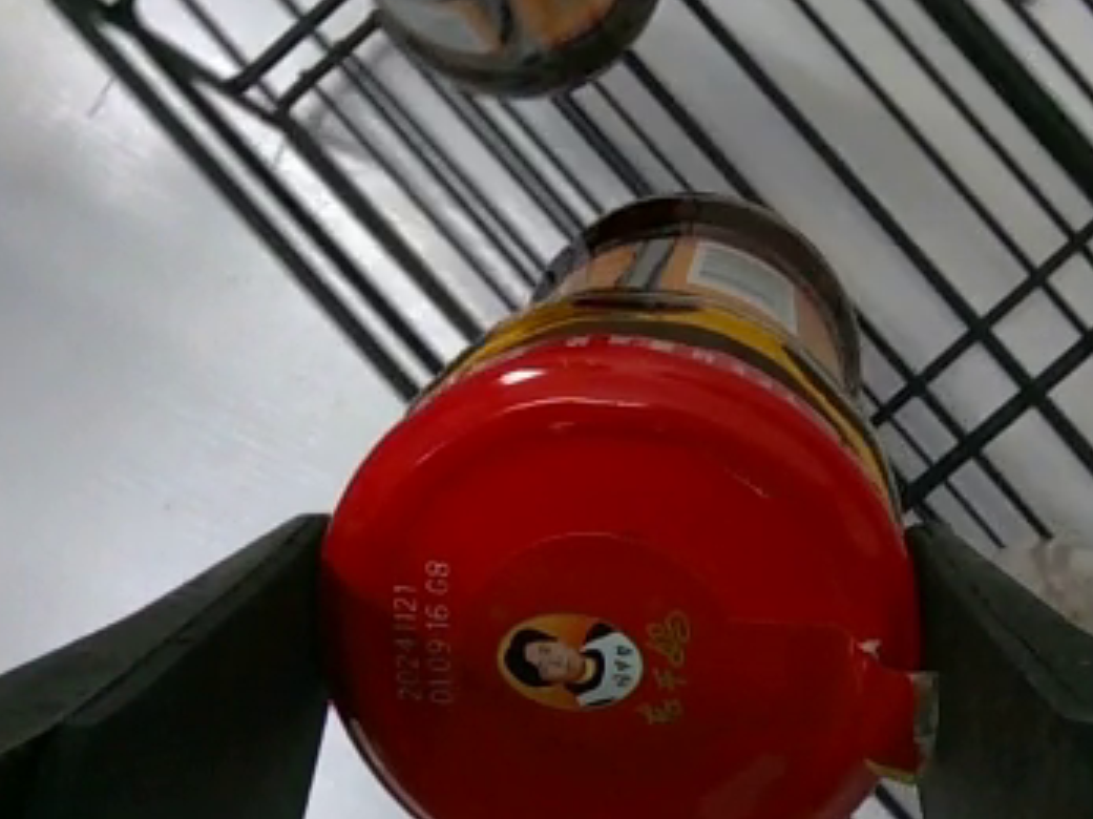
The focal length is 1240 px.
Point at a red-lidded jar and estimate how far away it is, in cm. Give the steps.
Pixel: (618, 584)
Edges: (329, 631), (892, 495)
Size in the image = √((892 - 329)² + (631 - 495)²) = 579 px
Real size ≈ 6.1 cm
Depth = focal length · real size / size in the image = 1240 · 6.1 / 579 = 13.1 cm
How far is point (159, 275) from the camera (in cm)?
42.7
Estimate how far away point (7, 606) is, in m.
0.431
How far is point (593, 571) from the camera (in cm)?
12.3
